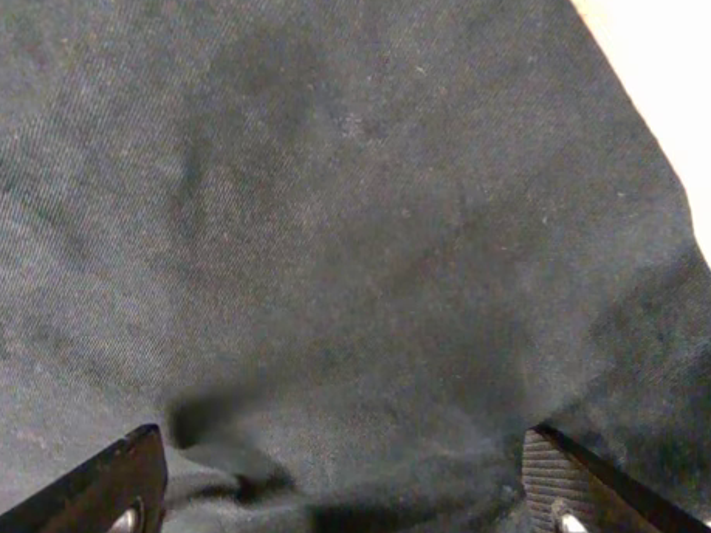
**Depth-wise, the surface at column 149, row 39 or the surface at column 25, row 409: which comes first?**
The surface at column 149, row 39

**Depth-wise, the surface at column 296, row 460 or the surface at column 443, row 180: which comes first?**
The surface at column 443, row 180

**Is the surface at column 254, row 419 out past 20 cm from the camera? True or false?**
False

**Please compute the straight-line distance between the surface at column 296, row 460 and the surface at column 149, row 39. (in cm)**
Approximately 8.3 cm

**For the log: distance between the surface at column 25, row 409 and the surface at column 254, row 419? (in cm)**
Approximately 5.0 cm

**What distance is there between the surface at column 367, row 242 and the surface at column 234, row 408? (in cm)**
Approximately 4.4 cm

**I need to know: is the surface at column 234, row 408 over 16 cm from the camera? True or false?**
False

